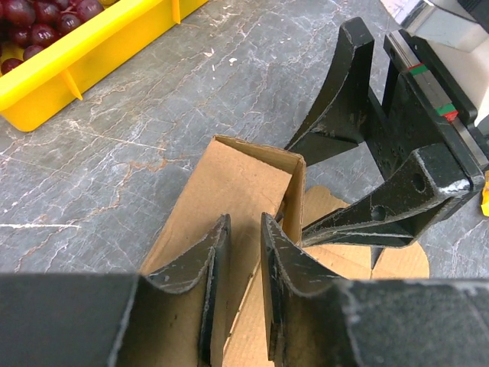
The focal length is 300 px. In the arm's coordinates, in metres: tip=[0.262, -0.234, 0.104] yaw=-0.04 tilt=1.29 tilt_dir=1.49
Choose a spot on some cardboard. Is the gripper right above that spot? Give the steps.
Cardboard: at (241, 180)
Spot straight below the gripper: (243, 225)
Error right in the image ≈ -0.002 m
Error up in the image ≈ 0.024 m
Image right, in the arm's axes = (cos(yaw), sin(yaw)) = (cos(-0.04), sin(-0.04)) = (0.999, -0.040)
Image up, in the arm's axes = (-sin(yaw), cos(yaw)) = (0.040, 0.999)
Move = error right × image right + error up × image up = -0.002 × (0.999, -0.040) + 0.024 × (0.040, 0.999) = (-0.001, 0.024) m
Goal = tip + move = (0.262, -0.234) + (-0.001, 0.024) = (0.261, -0.210) m
Distance to move = √((-0.001)² + 0.024²) = 0.024 m
Lined up (within 0.02 m)? 0.024 ≥ 0.02, so no
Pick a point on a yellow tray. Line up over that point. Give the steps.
Yellow tray: at (53, 78)
Spot straight below the gripper: (243, 225)
Error right in the image ≈ -0.135 m
Error up in the image ≈ 0.115 m
Image right, in the arm's axes = (cos(yaw), sin(yaw)) = (cos(-0.04), sin(-0.04)) = (0.999, -0.040)
Image up, in the arm's axes = (-sin(yaw), cos(yaw)) = (0.040, 0.999)
Move = error right × image right + error up × image up = -0.135 × (0.999, -0.040) + 0.115 × (0.040, 0.999) = (-0.130, 0.120) m
Goal = tip + move = (0.262, -0.234) + (-0.130, 0.120) = (0.132, -0.114) m
Distance to move = √((-0.130)² + 0.120²) = 0.177 m
Lined up to begin with (within 0.02 m)? 0.177 ≥ 0.02, so no
